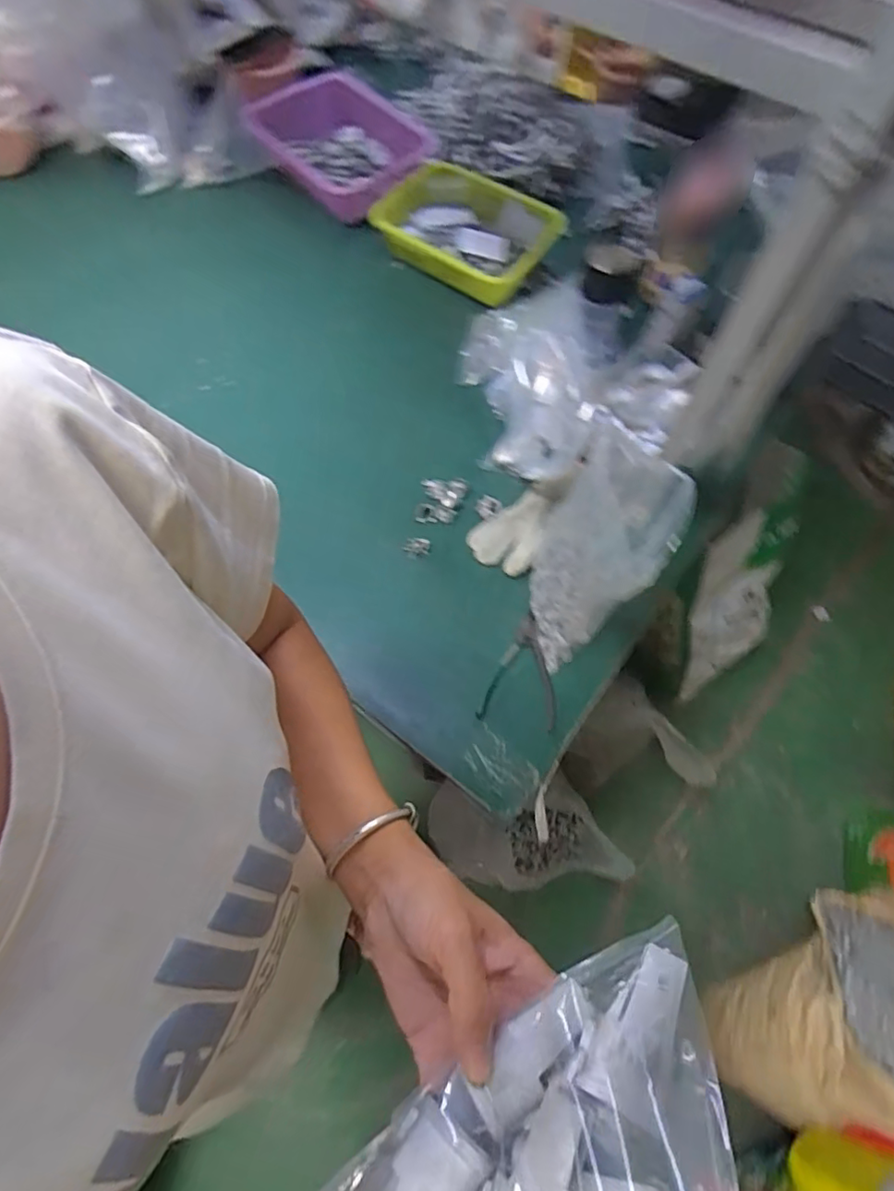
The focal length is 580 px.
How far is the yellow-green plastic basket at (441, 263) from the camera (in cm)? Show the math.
Endpoints: (389, 191), (535, 269)
Physical size ≈ 27.2 cm
Apparent size = √((535 − 389)² + (269 − 191)²) = 166 px
Distance = focal length × physical size ÷ apparent size = 580 × 27.2 ÷ 166 = 95.0 cm
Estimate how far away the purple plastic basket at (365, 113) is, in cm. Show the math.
Endpoints: (246, 107), (367, 216)
Physical size ≈ 29.1 cm
Apparent size = √((367 − 246)² + (216 − 107)²) = 163 px
Distance = focal length × physical size ÷ apparent size = 580 × 29.1 ÷ 163 = 103.5 cm
